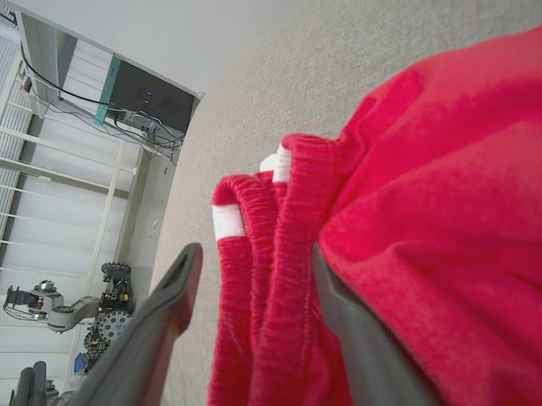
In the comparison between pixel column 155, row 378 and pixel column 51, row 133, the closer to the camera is pixel column 155, row 378.
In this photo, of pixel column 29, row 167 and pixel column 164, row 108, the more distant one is pixel column 29, row 167.
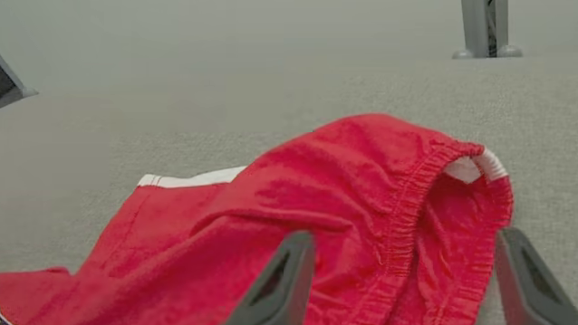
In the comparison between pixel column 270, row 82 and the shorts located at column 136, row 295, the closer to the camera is the shorts located at column 136, row 295.
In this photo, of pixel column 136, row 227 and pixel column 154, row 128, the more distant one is pixel column 154, row 128.
